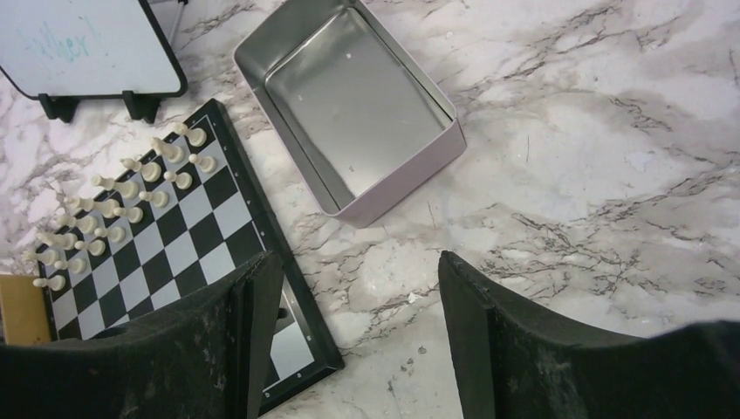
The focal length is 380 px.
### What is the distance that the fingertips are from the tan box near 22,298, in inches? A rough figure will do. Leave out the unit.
17

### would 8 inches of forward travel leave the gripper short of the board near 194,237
No

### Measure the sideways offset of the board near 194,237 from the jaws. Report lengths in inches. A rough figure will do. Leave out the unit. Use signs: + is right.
-6

